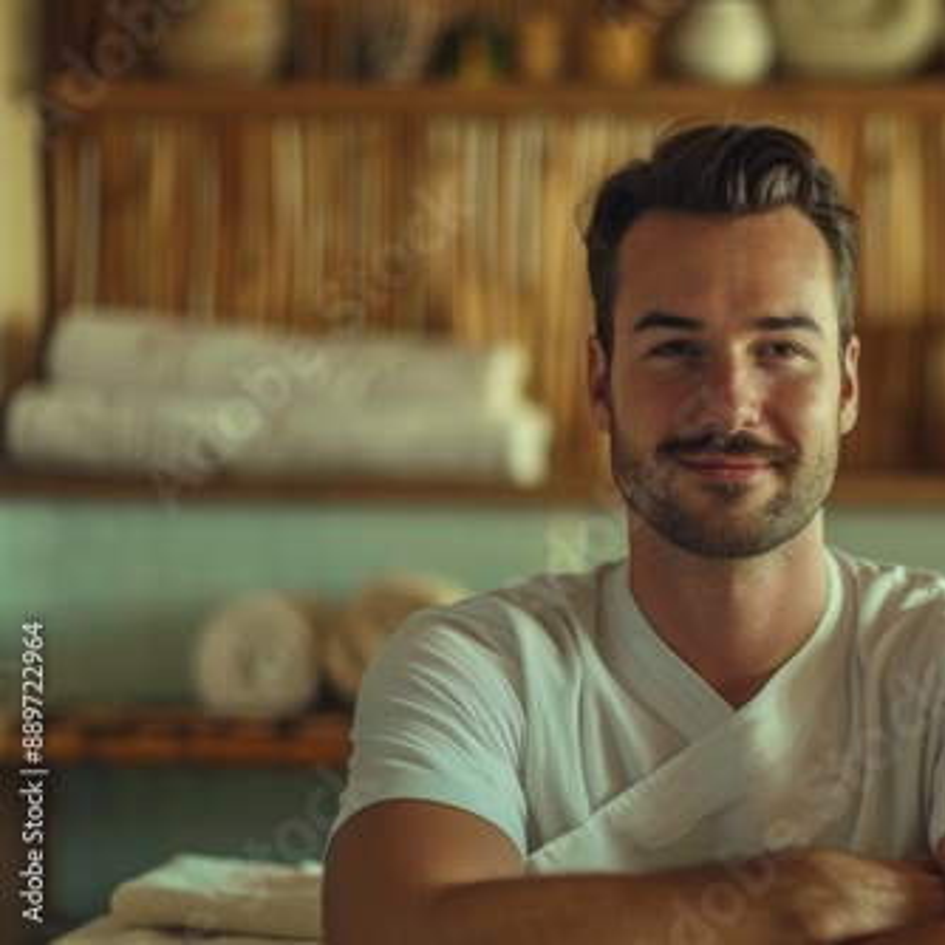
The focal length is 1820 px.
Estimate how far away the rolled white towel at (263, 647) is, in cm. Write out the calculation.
Opposite edges: (190, 655), (319, 655)
True size ~ 19.9 cm
Size in pixels = 319 - 190 = 129 px
Depth = focal length * true size / size in pixels = 1820 * 19.9 / 129 = 280.8 cm
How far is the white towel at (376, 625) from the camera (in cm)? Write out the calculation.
Opposite edges: (334, 688), (452, 581)
True size ~ 24.3 cm
Size in pixels = sqrt((452 - 334)**2 + (688 - 581)**2) = 159 px
Depth = focal length * true size / size in pixels = 1820 * 24.3 / 159 = 278.2 cm
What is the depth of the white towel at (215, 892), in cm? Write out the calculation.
Opposite edges: (112, 892), (322, 905)
True size ~ 19.0 cm
Size in pixels = sqrt((322 - 112)**2 + (905 - 892)**2) = 210 px
Depth = focal length * true size / size in pixels = 1820 * 19.0 / 210 = 164.7 cm
